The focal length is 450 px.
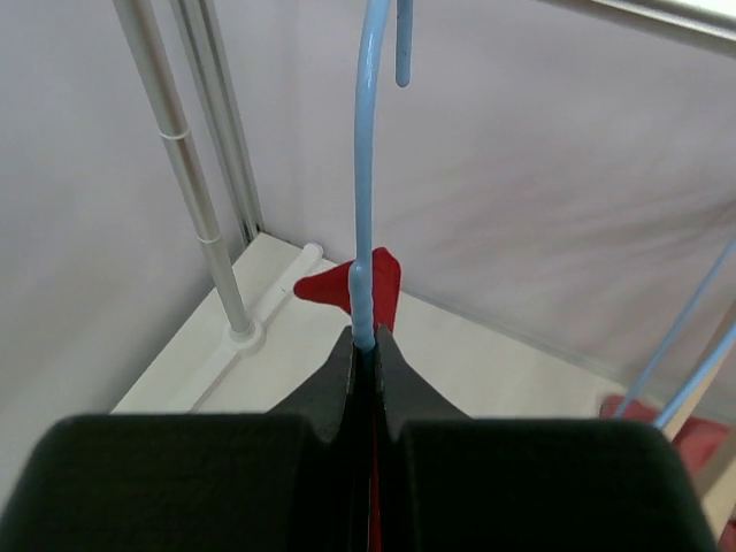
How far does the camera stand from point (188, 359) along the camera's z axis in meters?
0.635

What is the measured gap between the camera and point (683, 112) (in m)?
0.359

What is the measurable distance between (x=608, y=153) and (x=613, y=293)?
0.662 ft

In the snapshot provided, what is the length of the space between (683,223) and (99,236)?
23.64 inches

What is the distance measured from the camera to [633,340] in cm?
59.3

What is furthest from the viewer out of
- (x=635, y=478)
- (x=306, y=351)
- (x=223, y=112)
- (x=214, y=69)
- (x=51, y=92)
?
(x=306, y=351)

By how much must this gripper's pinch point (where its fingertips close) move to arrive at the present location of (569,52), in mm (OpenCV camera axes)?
(162, -202, 211)

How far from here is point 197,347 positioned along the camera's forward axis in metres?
0.644

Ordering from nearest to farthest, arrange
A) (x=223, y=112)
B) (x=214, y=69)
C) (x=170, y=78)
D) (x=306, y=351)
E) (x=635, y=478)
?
(x=635, y=478) → (x=170, y=78) → (x=214, y=69) → (x=223, y=112) → (x=306, y=351)

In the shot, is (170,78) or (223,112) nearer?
(170,78)

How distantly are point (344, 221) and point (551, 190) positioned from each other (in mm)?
297

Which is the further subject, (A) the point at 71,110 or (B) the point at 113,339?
(B) the point at 113,339

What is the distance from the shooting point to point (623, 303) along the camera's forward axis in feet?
1.795

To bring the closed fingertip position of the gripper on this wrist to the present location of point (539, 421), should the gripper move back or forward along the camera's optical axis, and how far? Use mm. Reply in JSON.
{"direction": "back", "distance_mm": 115}

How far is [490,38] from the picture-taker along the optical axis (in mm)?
379

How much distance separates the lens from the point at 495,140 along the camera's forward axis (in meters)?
0.452

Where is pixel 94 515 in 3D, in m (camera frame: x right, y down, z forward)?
(-0.019, 0.016, 0.030)

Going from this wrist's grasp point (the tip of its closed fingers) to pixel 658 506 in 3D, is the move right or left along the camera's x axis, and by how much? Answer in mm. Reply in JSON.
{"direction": "right", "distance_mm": 21}

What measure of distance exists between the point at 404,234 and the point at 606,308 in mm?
278

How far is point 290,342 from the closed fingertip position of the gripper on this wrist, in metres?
0.526

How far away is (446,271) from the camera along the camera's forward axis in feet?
2.122

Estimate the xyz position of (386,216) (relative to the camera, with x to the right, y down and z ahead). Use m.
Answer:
(0.020, -0.085, 0.609)

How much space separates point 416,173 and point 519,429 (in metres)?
0.515

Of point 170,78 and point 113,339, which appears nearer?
point 170,78

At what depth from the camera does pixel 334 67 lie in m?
0.466

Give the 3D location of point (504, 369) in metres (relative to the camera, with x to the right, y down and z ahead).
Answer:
(0.191, 0.130, 0.647)

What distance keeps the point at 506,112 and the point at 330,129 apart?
8.22 inches
